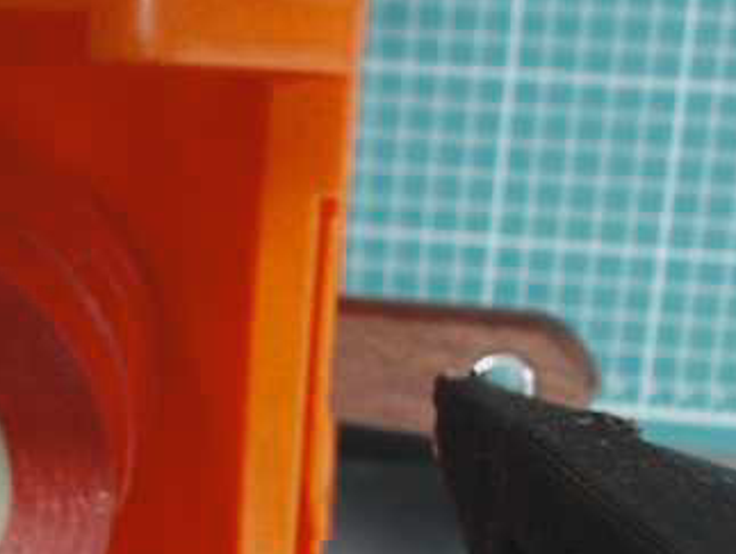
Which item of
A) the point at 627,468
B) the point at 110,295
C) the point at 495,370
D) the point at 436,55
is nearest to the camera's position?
the point at 627,468

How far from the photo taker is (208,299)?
0.207m

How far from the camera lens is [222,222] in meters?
0.204

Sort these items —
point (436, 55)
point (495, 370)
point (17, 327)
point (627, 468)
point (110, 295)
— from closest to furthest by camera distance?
1. point (627, 468)
2. point (17, 327)
3. point (110, 295)
4. point (495, 370)
5. point (436, 55)

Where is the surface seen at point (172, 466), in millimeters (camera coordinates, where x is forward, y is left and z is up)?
(210, 28, -28)

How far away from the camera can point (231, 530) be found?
0.203 metres

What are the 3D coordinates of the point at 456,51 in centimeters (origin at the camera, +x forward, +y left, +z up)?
(44.0, -2.6, 6.7)

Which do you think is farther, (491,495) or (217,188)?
(217,188)

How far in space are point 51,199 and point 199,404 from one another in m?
0.037

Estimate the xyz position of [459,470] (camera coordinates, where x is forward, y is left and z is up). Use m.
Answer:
(0.154, -0.010, -0.020)

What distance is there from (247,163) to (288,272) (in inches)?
0.65

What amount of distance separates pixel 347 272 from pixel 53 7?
0.985ft

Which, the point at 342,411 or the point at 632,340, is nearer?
the point at 342,411

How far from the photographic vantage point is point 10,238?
0.541 ft

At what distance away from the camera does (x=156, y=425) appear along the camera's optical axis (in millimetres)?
209

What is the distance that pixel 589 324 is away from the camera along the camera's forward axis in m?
0.454

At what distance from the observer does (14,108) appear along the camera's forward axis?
0.700 ft

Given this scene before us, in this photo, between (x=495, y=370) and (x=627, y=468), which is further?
(x=495, y=370)

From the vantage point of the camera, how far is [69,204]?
0.197 m

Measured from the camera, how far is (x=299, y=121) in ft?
0.616

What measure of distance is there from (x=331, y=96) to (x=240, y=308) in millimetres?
32

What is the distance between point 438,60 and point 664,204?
8.0cm
